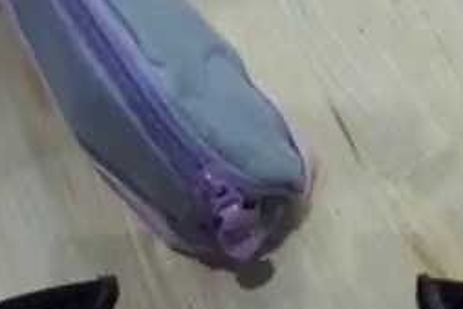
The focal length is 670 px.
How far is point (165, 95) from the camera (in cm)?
24.4
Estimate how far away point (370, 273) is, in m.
0.315
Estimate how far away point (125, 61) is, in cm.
24.5
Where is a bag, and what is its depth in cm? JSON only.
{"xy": [187, 139], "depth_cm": 24.2}
